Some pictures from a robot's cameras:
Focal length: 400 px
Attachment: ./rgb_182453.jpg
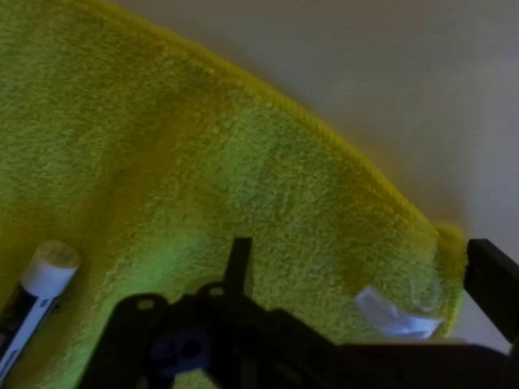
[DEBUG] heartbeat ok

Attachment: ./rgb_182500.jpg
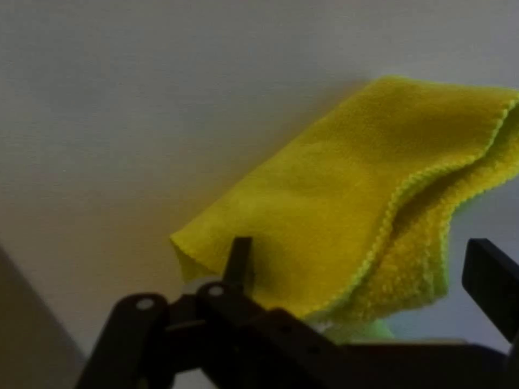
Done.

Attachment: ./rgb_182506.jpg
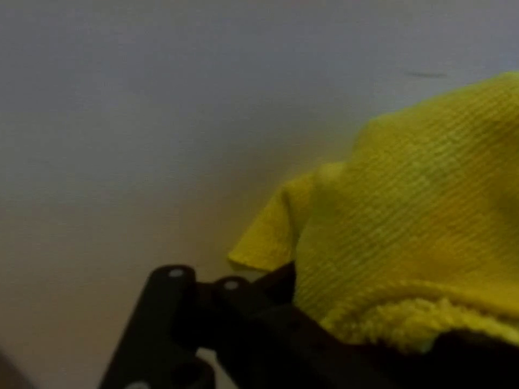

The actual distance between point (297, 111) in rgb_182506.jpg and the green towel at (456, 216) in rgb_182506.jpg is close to 63 mm.
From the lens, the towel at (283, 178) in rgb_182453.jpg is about 161 mm away.
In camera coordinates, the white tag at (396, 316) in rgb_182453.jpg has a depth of 162 mm.
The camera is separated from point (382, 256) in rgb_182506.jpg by 107 mm.
